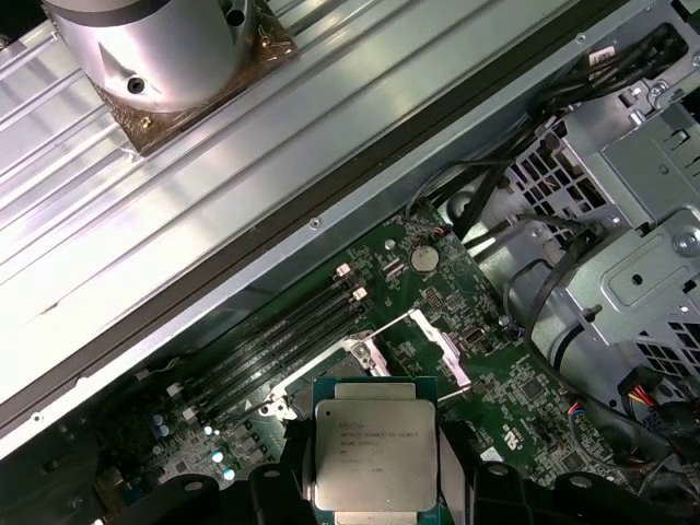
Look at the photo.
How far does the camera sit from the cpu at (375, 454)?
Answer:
It's 14.6 cm away.
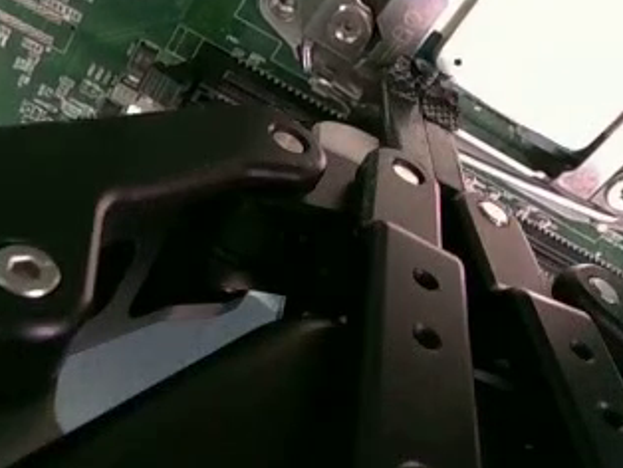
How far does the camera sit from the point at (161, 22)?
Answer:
It's 15.7 cm away.
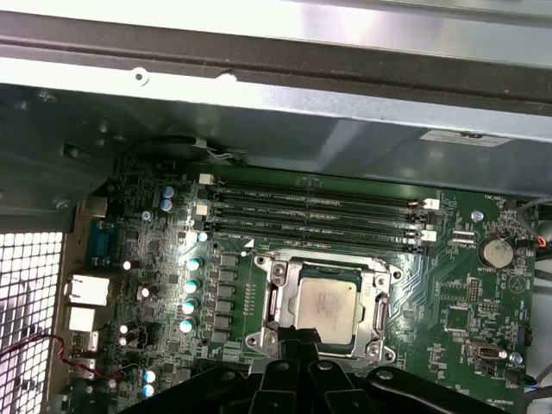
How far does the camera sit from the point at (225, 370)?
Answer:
It's 10.6 cm away.
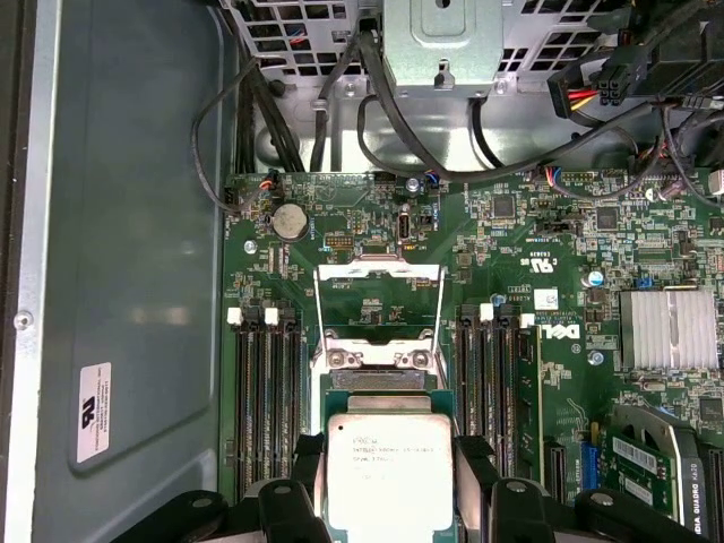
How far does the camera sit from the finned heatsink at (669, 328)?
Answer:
It's 23.4 cm away.
